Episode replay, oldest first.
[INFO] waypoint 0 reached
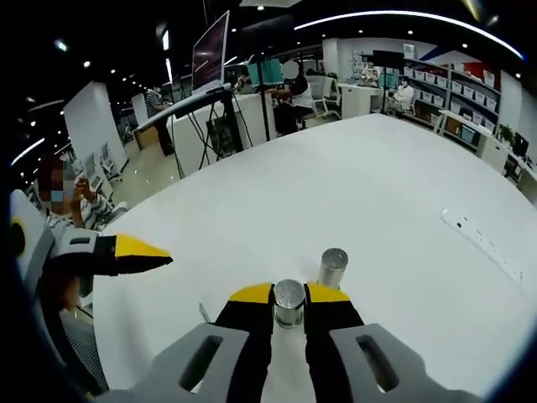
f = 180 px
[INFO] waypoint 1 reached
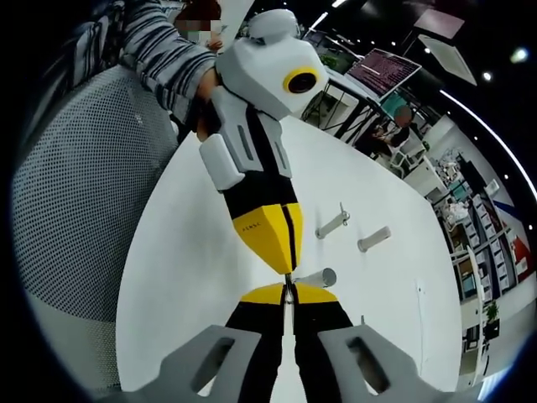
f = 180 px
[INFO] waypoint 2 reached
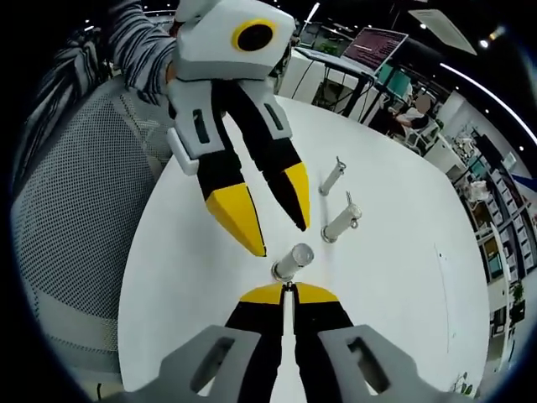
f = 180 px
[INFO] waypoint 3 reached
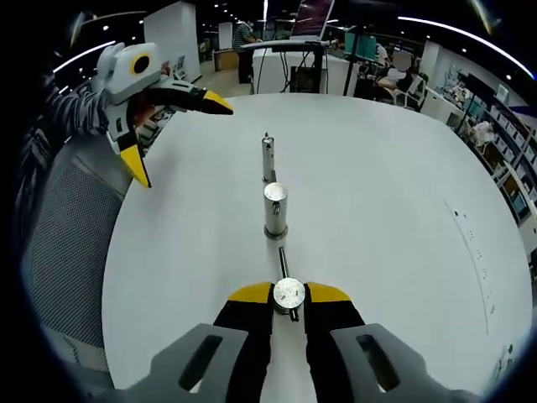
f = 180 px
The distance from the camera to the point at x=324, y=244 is 0.2 meters.
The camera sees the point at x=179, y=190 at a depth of 0.2 meters.
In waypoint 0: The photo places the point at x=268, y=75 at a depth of 1.3 meters.
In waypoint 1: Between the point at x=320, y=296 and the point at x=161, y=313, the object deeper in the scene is the point at x=161, y=313.
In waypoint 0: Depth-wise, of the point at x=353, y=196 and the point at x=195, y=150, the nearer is the point at x=353, y=196.
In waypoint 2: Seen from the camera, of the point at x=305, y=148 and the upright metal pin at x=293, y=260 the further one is the point at x=305, y=148.
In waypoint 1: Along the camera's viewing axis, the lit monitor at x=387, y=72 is 0.4 meters out.
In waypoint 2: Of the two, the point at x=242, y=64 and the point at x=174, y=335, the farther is the point at x=174, y=335.
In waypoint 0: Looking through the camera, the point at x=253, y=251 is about 0.2 meters away.
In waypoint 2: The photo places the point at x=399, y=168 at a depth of 0.4 meters.
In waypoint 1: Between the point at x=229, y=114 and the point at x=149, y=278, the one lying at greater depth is the point at x=149, y=278.
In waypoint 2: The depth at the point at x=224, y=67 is 0.1 meters.
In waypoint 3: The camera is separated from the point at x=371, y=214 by 0.2 meters.
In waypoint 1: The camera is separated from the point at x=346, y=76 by 0.6 meters.
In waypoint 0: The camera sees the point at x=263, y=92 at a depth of 1.4 meters.
